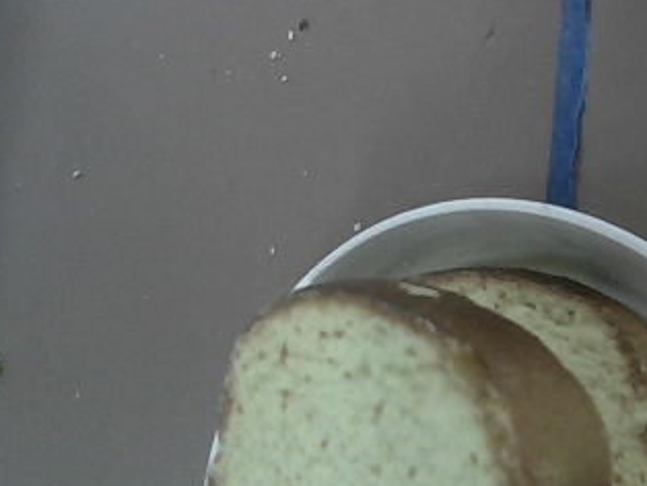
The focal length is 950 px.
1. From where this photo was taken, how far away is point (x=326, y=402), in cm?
16.7
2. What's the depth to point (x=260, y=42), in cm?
35.0
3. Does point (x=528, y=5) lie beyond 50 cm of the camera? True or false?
False
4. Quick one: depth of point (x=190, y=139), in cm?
37.4
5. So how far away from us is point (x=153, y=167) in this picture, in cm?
38.9
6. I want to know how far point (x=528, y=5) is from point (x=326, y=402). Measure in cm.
15.2
